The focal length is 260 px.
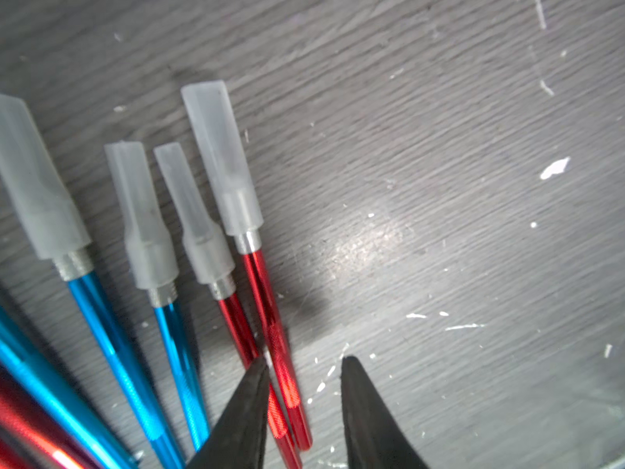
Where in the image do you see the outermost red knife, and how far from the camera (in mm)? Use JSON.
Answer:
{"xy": [269, 320], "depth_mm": 96}

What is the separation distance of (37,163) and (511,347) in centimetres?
20.0

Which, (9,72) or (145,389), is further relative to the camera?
(145,389)

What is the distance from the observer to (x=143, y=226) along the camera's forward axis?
7.5cm

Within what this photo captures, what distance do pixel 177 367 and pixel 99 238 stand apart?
49mm

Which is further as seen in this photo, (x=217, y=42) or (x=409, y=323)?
(x=409, y=323)

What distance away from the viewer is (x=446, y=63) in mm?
87

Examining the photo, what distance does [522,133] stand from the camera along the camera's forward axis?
0.331 ft

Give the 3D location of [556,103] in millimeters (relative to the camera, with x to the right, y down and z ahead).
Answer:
(90, -45, 100)

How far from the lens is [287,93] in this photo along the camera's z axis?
7.9 cm

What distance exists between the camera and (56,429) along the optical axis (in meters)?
0.095

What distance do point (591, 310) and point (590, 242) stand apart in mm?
38

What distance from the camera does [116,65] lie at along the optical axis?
68 millimetres

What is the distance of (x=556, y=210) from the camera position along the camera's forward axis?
0.380ft

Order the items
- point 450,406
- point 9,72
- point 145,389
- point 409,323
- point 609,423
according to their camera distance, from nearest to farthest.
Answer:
point 9,72 → point 145,389 → point 409,323 → point 450,406 → point 609,423

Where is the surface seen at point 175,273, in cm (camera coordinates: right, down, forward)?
(-4.5, 1.2, 8.4)

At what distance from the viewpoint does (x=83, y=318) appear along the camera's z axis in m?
0.088

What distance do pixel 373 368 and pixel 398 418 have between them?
0.036 m
